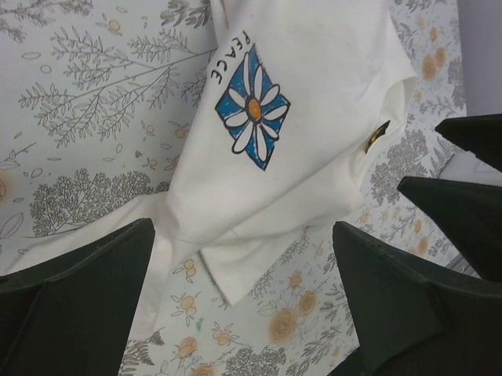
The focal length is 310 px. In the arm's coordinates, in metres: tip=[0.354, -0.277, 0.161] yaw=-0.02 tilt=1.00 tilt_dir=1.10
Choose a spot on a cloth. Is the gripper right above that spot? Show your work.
Cloth: pixel (306, 78)
Where the gripper would land: (187, 215)
Offset right in the image ~ 0.128 m
Offset up in the image ~ 0.120 m
Image right, in the arm's axes = (cos(yaw), sin(yaw)) = (cos(-0.02), sin(-0.02)) = (1.000, -0.020)
Image up, in the arm's axes = (-sin(yaw), cos(yaw)) = (0.020, 1.000)
Move = offset right * image right + offset up * image up = 0.128 * (1.000, -0.020) + 0.120 * (0.020, 1.000) = (0.130, 0.117) m
Target = tip + move = (0.354, -0.277) + (0.130, 0.117) = (0.484, -0.160) m
Distance to move = sqrt(0.130**2 + 0.117**2) = 0.175 m
Lined up (within 0.02 m)? 0.175 >= 0.02, so no
